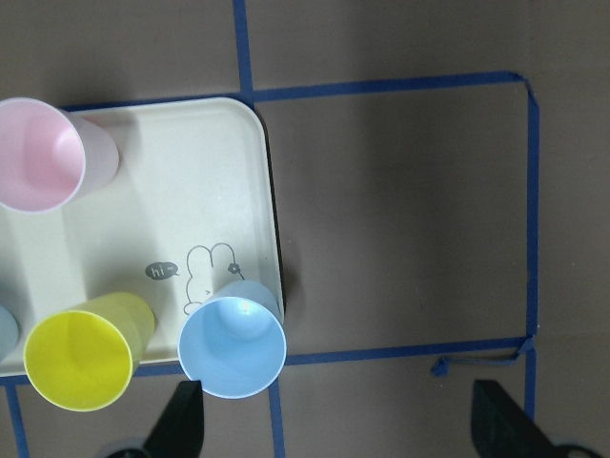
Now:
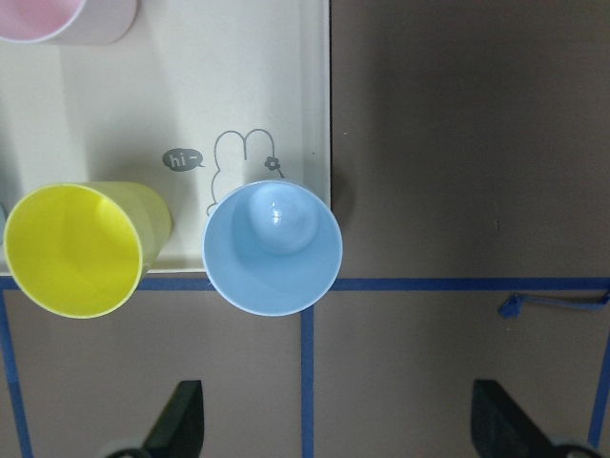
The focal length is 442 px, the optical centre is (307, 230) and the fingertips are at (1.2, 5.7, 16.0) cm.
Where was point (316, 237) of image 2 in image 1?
[273, 325]
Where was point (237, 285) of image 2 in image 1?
[210, 375]
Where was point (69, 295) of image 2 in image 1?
[75, 393]
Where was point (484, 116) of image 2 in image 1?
[399, 220]
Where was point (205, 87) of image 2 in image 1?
[176, 214]
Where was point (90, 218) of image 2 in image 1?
[89, 328]
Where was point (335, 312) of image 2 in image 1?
[296, 383]
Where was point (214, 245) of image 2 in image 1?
[189, 344]
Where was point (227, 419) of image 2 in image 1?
out of view
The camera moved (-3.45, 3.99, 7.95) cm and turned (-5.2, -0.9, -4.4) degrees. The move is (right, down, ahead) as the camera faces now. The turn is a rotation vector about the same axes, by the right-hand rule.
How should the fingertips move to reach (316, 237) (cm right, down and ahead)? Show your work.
Match in image 1: (273, 325)
Lens distortion: small
Corrected for the turn = (273, 325) rotated by (5.2, 0.9, 4.4) degrees = (275, 281)
Shift in y = 281 − 237 = 44 px
Pixels from centre = 281 − 230 = 51 px
Depth = (focal length × move down − pixels from centre × move ahead) / shift = (442 × 3.99 − 51 × 7.95) / 44 = (1763.58 − 405.45) / 44 = 1358.13 / 44 = 30.9 cm
Right of the camera = (x − centre x) × depth / focal length = (316 − 307) × 30.9 / 442 = 0.6 cm
Down from the camera = (y − centre y) × depth / focal length = (237 − 230) × 30.9 / 442 = 0.5 cm
From the fingertips = (right, down, depth) − fingertips = (0.6, 0.5, 30.9) − (1.2, 5.7, 16.0) = (-0.6, -5.2, 14.9) cm
Would the fingertips close on that exact spot? no
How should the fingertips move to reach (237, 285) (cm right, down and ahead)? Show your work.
Match in image 1: (210, 375)
Lens distortion: small
Corrected for the turn = (210, 375) rotated by (5.2, 0.9, 4.4) degrees = (210, 324)
Shift in y = 324 − 285 = 39 px
Pixels from centre = 324 − 230 = 94 px
Depth = (focal length × move down − pixels from centre × move ahead) / shift = (442 × 3.99 − 94 × 7.95) / 39 = (1763.58 − 747.3) / 39 = 1016.28 / 39 = 26.1 cm
Right of the camera = (x − centre x) × depth / focal length = (237 − 307) × 26.1 / 442 = -4.1 cm
Down from the camera = (y − centre y) × depth / focal length = (285 − 230) × 26.1 / 442 = 3.2 cm
From the fingertips = (right, down, depth) − fingertips = (-4.1, 3.2, 26.1) − (1.2, 5.7, 16.0) = (-5.3, -2.5, 10.1) cm
Would the fingertips close on that exact spot? no
